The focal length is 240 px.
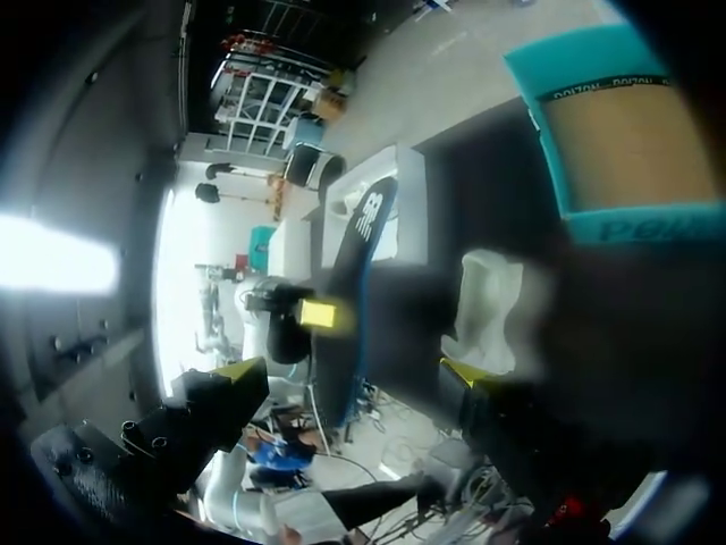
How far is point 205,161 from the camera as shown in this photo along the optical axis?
3.83 metres

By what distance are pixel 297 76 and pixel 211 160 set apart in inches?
107.95

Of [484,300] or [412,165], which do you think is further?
[412,165]

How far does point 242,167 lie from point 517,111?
5045 mm

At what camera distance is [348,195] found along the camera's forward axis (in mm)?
676

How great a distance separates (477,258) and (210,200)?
186.80 inches

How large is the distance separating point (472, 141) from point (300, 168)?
1423mm

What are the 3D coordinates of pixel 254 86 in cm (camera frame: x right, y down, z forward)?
(-167.1, -308.5, 279.7)

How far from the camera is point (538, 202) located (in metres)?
0.32

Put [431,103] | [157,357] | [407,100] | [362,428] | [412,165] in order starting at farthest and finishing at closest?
[157,357] > [362,428] > [407,100] > [431,103] > [412,165]

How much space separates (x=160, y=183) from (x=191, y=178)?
27.47 inches

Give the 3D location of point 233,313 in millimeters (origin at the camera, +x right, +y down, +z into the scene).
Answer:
(-2241, 733, 3933)

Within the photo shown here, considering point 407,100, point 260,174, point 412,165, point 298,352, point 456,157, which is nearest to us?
point 298,352

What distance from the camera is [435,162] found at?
20.72 inches

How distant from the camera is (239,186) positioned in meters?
4.20

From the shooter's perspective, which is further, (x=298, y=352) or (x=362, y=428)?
(x=362, y=428)

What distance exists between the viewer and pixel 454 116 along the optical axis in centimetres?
130.4

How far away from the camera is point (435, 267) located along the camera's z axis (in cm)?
52.4

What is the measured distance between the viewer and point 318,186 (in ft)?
5.64

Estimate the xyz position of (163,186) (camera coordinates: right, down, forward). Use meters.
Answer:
(-3.803, -1.723, 3.381)

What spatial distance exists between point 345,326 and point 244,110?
444.8cm

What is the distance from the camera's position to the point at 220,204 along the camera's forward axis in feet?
13.15

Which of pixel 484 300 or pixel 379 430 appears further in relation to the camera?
pixel 379 430
